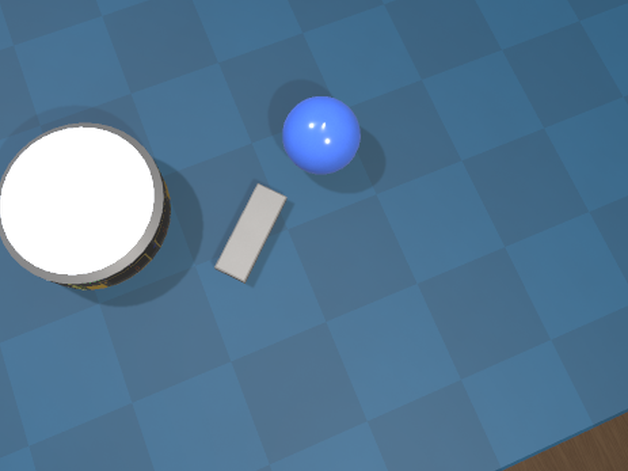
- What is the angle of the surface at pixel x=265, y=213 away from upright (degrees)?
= 90
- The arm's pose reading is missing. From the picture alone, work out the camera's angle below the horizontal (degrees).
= 78
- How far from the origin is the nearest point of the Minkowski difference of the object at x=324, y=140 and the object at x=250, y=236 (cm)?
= 1.7
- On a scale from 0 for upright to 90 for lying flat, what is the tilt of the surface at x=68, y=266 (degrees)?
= 90
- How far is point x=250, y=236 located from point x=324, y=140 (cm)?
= 6.7
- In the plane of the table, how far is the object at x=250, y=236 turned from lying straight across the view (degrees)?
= 65
